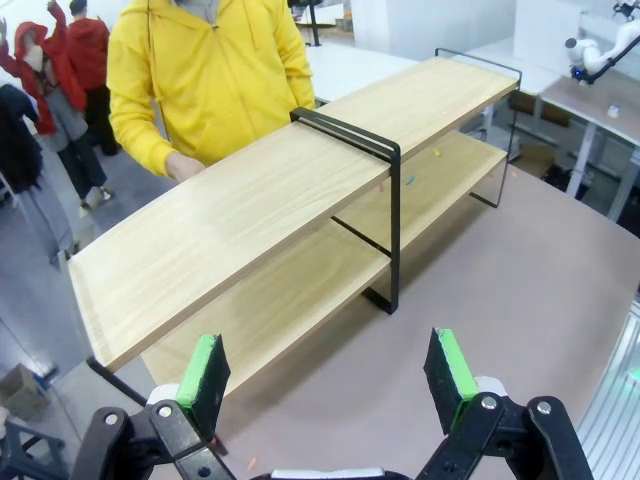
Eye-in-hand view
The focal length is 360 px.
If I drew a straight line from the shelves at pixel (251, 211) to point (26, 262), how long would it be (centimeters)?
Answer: 282.9
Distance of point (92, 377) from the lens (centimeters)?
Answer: 148.0
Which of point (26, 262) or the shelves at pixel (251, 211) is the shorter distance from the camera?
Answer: shelves at pixel (251, 211)
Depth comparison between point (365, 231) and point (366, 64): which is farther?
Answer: point (366, 64)
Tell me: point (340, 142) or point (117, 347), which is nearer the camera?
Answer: point (117, 347)
